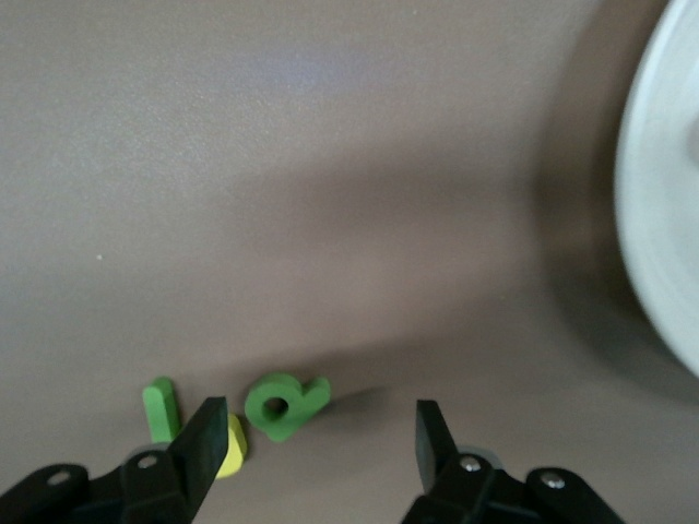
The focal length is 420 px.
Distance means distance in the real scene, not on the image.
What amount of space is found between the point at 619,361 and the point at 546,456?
52mm

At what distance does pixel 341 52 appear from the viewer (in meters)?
0.143

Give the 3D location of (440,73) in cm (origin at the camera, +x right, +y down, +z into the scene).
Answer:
(3.0, -6.6, 14.5)

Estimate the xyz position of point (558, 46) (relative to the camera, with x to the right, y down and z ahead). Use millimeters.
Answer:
(70, -74, 143)

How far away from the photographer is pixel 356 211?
15.6 cm

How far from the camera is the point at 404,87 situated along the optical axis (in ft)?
0.479

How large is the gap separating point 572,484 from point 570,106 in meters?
0.120

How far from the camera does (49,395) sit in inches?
6.82

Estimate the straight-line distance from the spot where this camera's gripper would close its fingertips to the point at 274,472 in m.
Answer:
0.044

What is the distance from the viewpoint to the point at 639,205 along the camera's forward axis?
0.428 ft

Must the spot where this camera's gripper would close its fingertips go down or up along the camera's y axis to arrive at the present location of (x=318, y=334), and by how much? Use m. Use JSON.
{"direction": "up", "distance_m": 0.032}

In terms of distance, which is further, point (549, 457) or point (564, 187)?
point (549, 457)

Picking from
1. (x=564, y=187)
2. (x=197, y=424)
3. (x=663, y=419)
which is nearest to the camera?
(x=197, y=424)

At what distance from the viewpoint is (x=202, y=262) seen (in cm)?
16.0

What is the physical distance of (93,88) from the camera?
14.5cm

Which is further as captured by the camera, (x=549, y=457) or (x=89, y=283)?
(x=549, y=457)

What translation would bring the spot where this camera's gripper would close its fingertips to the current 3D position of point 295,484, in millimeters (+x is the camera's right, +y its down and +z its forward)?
(-14, 37, 21)

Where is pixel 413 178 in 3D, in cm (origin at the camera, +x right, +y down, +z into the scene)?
(2.2, -3.1, 15.4)

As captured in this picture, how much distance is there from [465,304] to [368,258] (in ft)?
0.139

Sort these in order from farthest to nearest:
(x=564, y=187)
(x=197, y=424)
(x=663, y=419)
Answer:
(x=663, y=419), (x=564, y=187), (x=197, y=424)

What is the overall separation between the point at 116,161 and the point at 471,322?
0.146 m

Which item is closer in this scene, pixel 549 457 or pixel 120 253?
pixel 120 253

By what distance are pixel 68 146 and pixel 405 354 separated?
0.147 metres

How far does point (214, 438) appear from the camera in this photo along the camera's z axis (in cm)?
14.0

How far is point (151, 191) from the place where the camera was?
0.504 ft

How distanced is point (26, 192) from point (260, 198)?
0.086 metres

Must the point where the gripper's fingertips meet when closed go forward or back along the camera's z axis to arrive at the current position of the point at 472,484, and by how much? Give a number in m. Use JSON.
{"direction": "back", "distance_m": 0.061}
